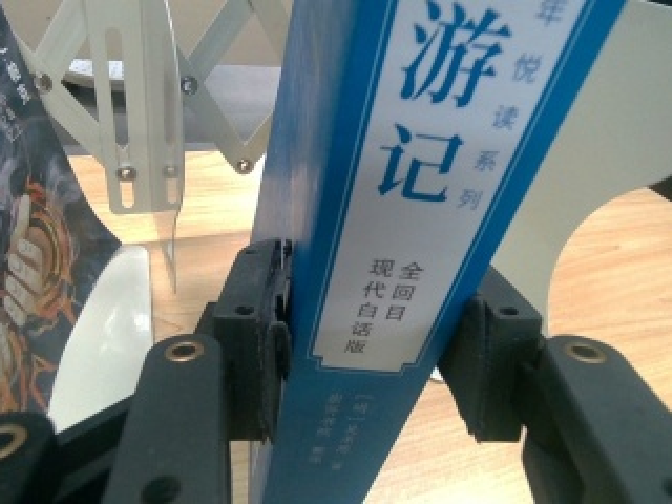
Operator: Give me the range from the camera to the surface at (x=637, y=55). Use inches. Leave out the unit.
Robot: 8.4
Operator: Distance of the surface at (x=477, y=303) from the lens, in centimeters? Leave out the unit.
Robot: 8.1
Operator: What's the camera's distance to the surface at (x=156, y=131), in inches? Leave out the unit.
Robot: 9.0
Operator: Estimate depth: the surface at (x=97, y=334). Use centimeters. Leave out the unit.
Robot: 21.6
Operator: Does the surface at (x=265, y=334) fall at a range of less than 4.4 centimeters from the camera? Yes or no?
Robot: no
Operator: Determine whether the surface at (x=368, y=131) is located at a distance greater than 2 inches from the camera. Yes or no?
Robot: yes
